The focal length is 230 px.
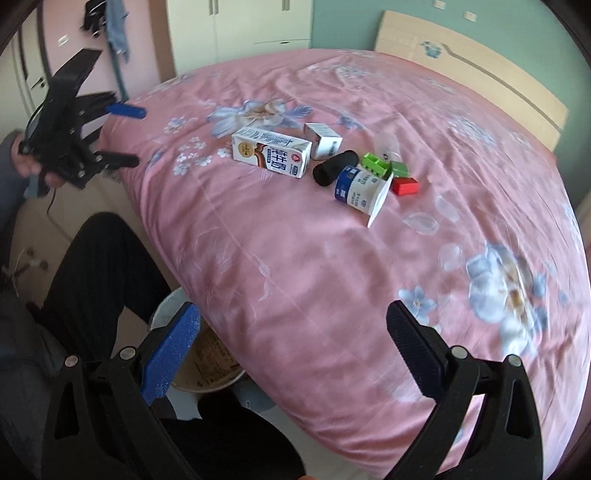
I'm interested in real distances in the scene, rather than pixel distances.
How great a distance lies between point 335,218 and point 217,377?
54.1cm

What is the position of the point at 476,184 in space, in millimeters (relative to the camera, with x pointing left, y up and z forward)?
(-389, 119, 375)

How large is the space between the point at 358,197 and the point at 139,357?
0.909 feet

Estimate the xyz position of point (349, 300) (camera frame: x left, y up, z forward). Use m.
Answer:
(-0.055, -0.062, 0.229)

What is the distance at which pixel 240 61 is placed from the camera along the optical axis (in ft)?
2.77

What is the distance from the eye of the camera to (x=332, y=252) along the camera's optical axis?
26.2 cm

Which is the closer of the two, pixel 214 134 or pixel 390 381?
pixel 390 381

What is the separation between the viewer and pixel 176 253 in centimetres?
30.2

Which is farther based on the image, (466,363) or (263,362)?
(263,362)

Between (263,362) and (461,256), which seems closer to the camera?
(263,362)

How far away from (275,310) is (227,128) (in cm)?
36.7

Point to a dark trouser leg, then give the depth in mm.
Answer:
[101, 266], 365 mm

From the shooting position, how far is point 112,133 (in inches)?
19.03

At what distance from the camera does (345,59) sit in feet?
3.42

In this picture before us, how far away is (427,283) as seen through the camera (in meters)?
0.24

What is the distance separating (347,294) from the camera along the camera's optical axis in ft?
0.76

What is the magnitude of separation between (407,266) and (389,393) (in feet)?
0.49

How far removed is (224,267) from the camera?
25.9cm
